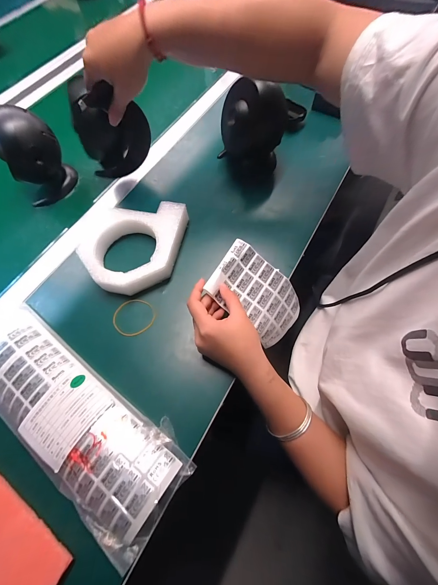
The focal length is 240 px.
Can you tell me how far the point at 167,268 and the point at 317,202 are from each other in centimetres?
29.6

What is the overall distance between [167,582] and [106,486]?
1.34 metres

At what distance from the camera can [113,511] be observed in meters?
0.24

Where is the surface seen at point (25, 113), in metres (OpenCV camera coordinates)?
(-0.321, -0.295, 0.399)

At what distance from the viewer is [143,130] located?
397 mm

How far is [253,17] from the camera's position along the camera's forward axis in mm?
271

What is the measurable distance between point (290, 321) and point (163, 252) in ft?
0.73

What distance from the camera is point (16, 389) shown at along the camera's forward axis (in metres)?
0.29

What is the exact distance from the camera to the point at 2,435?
0.985 ft

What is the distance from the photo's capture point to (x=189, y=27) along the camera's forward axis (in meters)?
0.27

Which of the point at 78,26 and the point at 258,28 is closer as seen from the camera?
the point at 258,28

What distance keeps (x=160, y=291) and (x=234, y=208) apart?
0.696 ft

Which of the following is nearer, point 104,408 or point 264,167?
point 104,408

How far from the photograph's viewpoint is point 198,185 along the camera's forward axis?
51.3cm

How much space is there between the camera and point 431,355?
20.1 cm

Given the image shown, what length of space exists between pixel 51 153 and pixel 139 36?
276 millimetres

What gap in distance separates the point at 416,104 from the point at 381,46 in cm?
7.1

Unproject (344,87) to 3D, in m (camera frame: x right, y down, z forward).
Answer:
(0.133, -0.218, 0.269)

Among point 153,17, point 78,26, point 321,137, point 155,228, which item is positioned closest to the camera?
point 153,17

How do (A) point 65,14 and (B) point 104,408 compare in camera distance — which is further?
(A) point 65,14

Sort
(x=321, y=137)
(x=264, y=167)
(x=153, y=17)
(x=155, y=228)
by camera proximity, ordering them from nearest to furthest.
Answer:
(x=153, y=17) → (x=155, y=228) → (x=264, y=167) → (x=321, y=137)

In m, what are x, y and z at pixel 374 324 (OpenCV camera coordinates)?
(0.164, 0.035, 0.258)

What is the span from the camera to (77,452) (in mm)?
261
